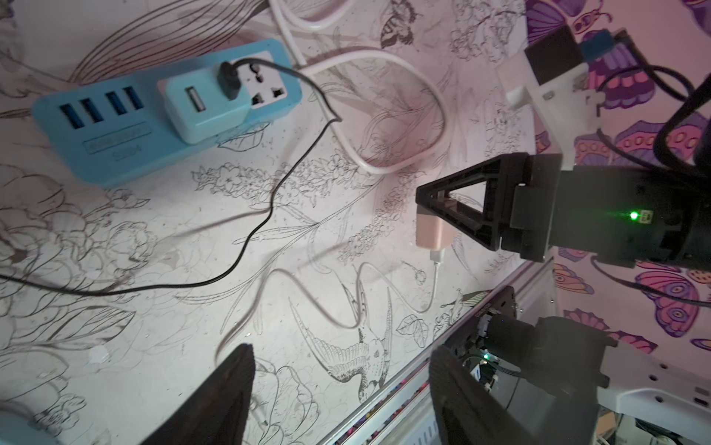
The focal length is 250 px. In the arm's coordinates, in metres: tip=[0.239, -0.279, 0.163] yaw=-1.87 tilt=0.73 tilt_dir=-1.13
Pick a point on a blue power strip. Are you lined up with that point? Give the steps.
Blue power strip: pixel (107, 125)
Spot straight below the gripper: (249, 278)
Offset right in the image ~ -0.087 m
Offset up in the image ~ 0.101 m
Image right, in the arm's axes = (cos(yaw), sin(yaw)) = (cos(-1.87), sin(-1.87)) = (-0.295, -0.956)
Image up, in the arm's axes = (-sin(yaw), cos(yaw)) = (0.956, -0.295)
Move = offset right * image right + offset up * image up = -0.087 * (-0.295, -0.956) + 0.101 * (0.956, -0.295) = (0.122, 0.053) m
Target = tip + move = (0.239, -0.279) + (0.122, 0.053) = (0.361, -0.226) m
Distance to move = sqrt(0.122**2 + 0.053**2) = 0.133 m
Lined up (within 0.02 m)? 0.133 >= 0.02, so no
